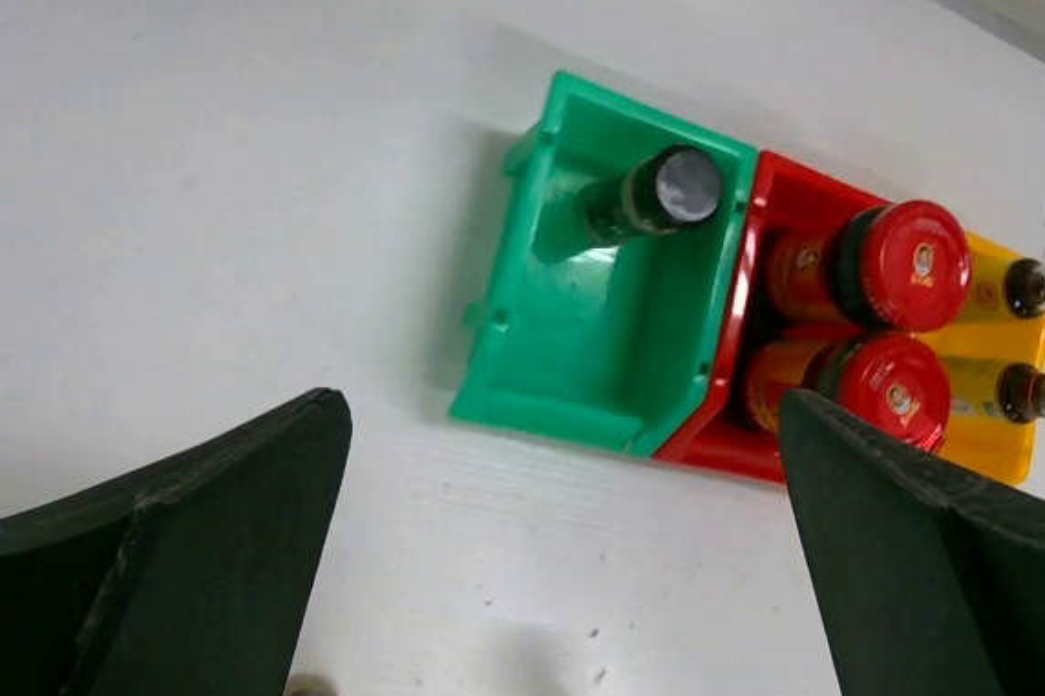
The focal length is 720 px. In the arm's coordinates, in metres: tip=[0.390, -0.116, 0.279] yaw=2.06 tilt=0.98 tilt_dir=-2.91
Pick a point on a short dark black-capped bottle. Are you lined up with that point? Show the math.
Short dark black-capped bottle: at (671, 194)
Going straight down, the gripper lands at: (414, 373)
Gap right in the picture ≈ 0.105 m
Gap up in the picture ≈ 0.084 m
Picture right, in the arm's axes = (cos(yaw), sin(yaw)) = (cos(2.06), sin(2.06)) = (-0.470, 0.883)
Picture up, in the arm's axes = (-sin(yaw), cos(yaw)) = (-0.883, -0.470)
Move = gap right × picture right + gap up × picture up = 0.105 × (-0.470, 0.883) + 0.084 × (-0.883, -0.470) = (-0.124, 0.053) m
New position = tip + move = (0.390, -0.116) + (-0.124, 0.053) = (0.266, -0.063) m
Length of the move = √((-0.124)² + 0.053²) = 0.135 m
Lined up (within 0.02 m)? 0.135 ≥ 0.02, so no
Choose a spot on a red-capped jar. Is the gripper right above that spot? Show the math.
Red-capped jar: at (886, 269)
Going straight down, the gripper lands at: (414, 373)
Gap right in the picture ≈ 0.206 m
Gap up in the picture ≈ 0.049 m
Picture right, in the arm's axes = (cos(yaw), sin(yaw)) = (cos(2.06), sin(2.06)) = (-0.470, 0.883)
Picture up, in the arm's axes = (-sin(yaw), cos(yaw)) = (-0.883, -0.470)
Move = gap right × picture right + gap up × picture up = 0.206 × (-0.470, 0.883) + 0.049 × (-0.883, -0.470) = (-0.140, 0.159) m
New position = tip + move = (0.390, -0.116) + (-0.140, 0.159) = (0.250, 0.043) m
Length of the move = √((-0.140)² + 0.159²) = 0.212 m
Lined up (within 0.02 m)? 0.212 ≥ 0.02, so no
